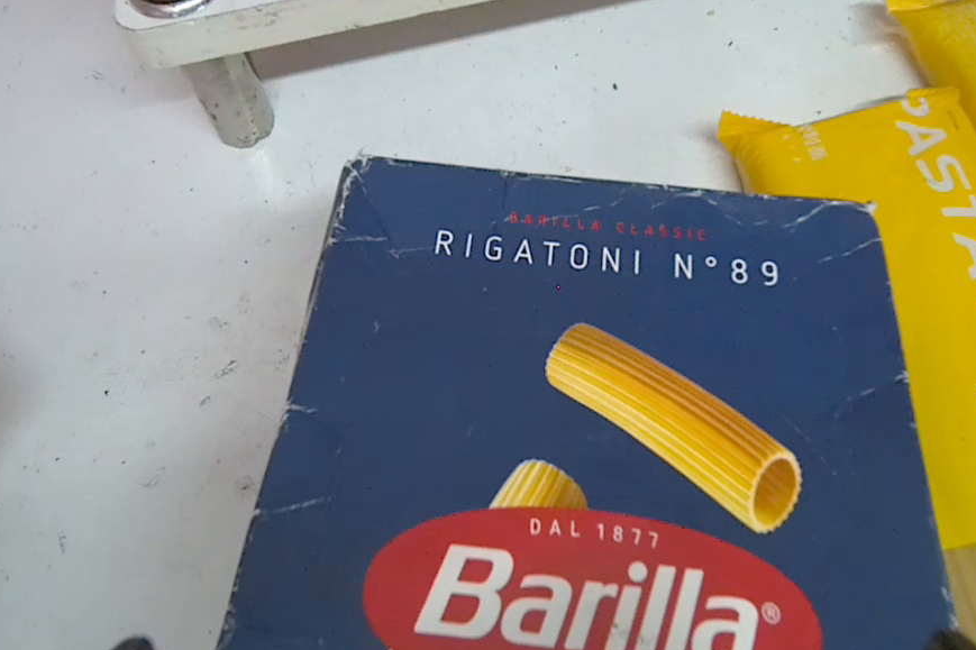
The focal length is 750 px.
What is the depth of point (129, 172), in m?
0.292
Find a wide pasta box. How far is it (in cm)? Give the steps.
Pixel: (587, 612)
Opposite edges: (244, 550), (938, 550)
Size in the image = 938 - 244 = 694 px
True size ≈ 13.9 cm
Depth = focal length × true size / size in the image = 750 × 13.9 / 694 = 15.0 cm
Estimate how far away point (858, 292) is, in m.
0.183
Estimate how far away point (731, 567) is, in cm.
15.1
